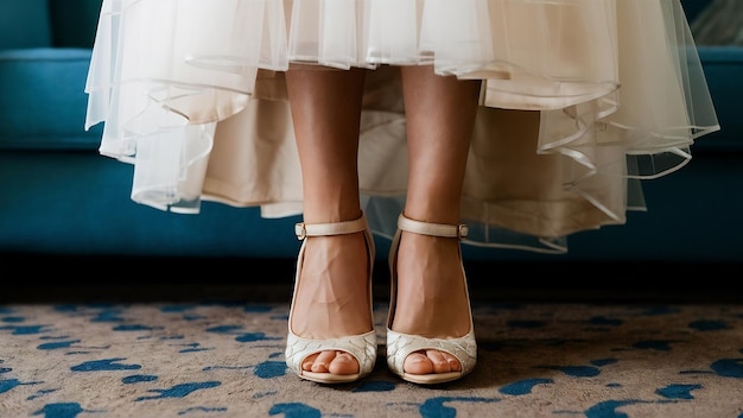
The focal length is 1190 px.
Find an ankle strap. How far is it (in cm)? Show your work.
Location: (330, 228)
Edges: (294, 232), (366, 223)
Apparent size = sqrt((366 - 294)^2 + (232 - 223)^2) = 73 px
True size ≈ 7.3 cm
Distance = focal length * true size / apparent size = 1190 * 7.3 / 73 = 119.0 cm
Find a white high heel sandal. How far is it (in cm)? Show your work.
Location: (340, 343)
Edges: (330, 382), (335, 222)
Apparent size = sqrt((335 - 330)^2 + (382 - 222)^2) = 160 px
True size ≈ 15.7 cm
Distance = focal length * true size / apparent size = 1190 * 15.7 / 160 = 116.8 cm
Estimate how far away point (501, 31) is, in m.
1.092
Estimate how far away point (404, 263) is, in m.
1.217
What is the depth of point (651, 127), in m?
1.235
